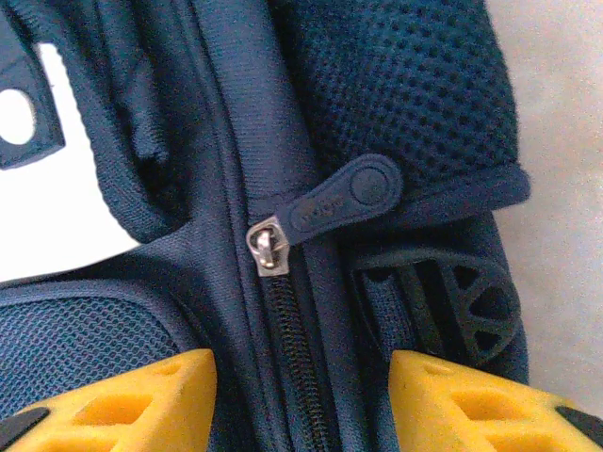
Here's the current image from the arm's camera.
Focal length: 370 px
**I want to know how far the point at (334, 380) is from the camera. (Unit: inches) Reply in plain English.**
3.5 inches from the camera.

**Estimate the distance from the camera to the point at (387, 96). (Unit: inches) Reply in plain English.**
Roughly 3.1 inches.

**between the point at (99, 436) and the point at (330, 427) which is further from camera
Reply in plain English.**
Looks like the point at (330, 427).

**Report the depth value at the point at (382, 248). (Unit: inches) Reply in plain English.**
About 3.4 inches.

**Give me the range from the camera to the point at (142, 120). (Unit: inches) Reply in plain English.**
Roughly 3.6 inches.

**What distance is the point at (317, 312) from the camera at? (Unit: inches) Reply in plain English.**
Looks like 3.4 inches.

